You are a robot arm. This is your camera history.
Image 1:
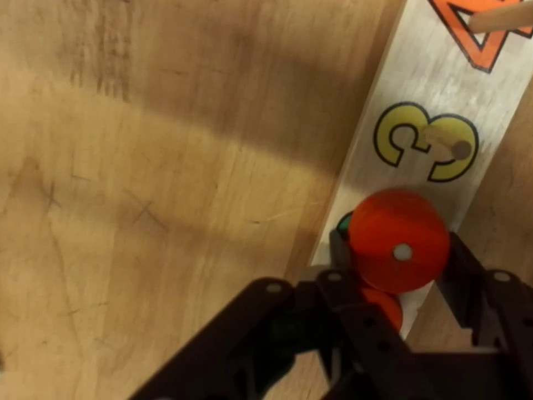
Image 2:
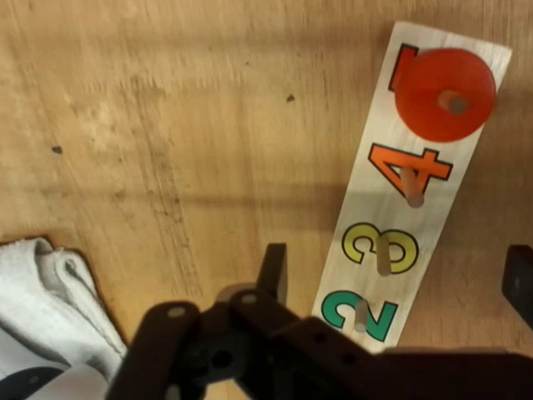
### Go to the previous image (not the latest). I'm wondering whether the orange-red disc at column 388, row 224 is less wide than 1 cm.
No.

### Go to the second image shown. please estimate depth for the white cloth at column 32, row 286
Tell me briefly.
Close to 25.0 cm.

